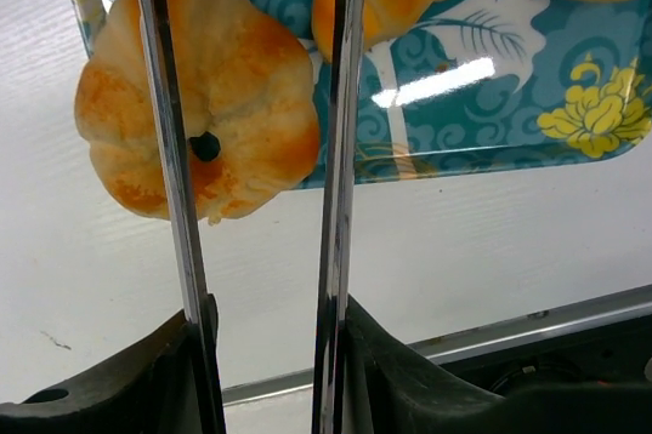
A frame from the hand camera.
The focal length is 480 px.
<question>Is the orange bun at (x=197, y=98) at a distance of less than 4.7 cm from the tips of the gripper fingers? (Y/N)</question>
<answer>N</answer>
